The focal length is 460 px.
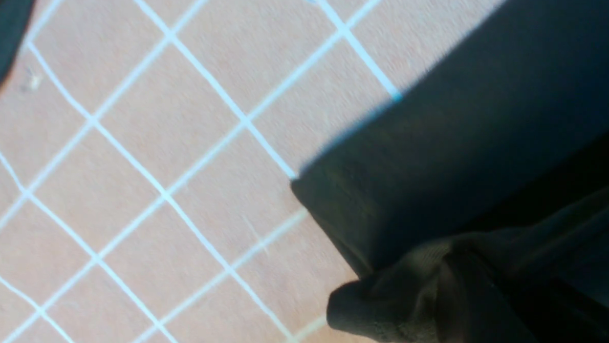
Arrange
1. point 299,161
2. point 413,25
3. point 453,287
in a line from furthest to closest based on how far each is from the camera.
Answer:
point 299,161
point 413,25
point 453,287

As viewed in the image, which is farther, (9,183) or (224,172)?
(9,183)

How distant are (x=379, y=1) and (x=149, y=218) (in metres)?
0.122

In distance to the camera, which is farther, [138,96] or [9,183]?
[9,183]

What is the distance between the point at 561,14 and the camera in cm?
13.8

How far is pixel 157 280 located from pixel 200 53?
9.9cm

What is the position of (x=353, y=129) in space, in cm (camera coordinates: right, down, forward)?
(1.7, -1.5, 16.2)

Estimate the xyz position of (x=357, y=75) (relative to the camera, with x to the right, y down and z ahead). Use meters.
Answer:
(0.018, -0.032, 0.157)

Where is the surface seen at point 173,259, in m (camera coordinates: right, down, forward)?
(-0.055, 0.037, 0.194)

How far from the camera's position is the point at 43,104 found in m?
0.186

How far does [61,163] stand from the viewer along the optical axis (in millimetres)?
192

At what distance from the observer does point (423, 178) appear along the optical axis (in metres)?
0.162

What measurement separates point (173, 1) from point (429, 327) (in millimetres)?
136

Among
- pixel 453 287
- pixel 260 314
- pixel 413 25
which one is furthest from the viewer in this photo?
pixel 260 314

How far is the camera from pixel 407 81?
15.4 centimetres

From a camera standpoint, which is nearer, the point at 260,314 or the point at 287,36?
the point at 287,36

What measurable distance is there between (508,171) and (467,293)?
2.81 inches

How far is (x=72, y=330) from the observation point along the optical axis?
21.8 cm

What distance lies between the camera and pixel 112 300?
208 millimetres

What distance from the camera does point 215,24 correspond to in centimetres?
16.2

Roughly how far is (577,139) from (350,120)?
0.237 ft

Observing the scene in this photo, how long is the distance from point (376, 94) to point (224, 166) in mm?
63

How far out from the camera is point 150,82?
0.569 ft
